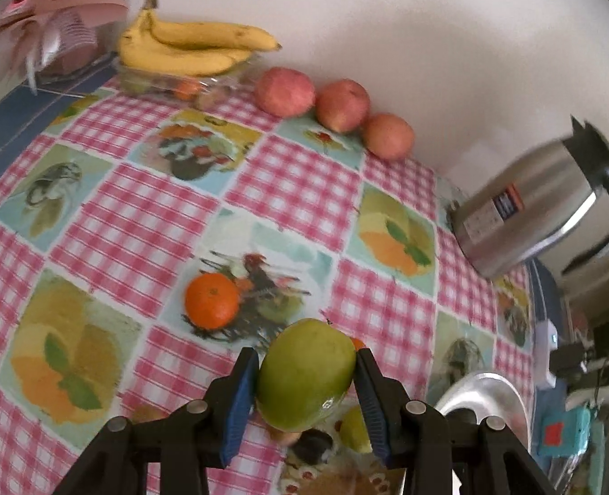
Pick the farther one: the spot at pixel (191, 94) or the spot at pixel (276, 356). spot at pixel (191, 94)
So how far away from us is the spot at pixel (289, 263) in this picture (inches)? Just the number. 9.5
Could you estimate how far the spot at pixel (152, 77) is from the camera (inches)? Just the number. 10.4
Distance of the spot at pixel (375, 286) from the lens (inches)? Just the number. 10.3
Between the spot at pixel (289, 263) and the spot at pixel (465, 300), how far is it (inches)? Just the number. 8.9
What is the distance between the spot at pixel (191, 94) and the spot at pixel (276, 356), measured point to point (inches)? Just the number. 13.2
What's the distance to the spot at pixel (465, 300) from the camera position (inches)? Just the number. 11.7
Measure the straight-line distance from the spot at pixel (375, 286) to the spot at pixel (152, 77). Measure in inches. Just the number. 14.5
